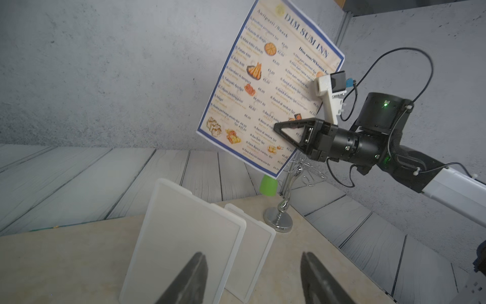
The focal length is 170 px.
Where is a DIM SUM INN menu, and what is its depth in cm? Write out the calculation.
Location: (282, 53)
Edge pixels: (226, 60), (318, 109)
Size in pixels = sqrt((318 - 226)^2 + (109 - 60)^2) = 104 px
Actual size: about 18.9 cm
Depth = focal length * actual size / size in pixels = 170 * 18.9 / 104 = 30.9 cm
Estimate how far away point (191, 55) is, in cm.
54.4
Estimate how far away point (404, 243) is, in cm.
65.8
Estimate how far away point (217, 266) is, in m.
0.337
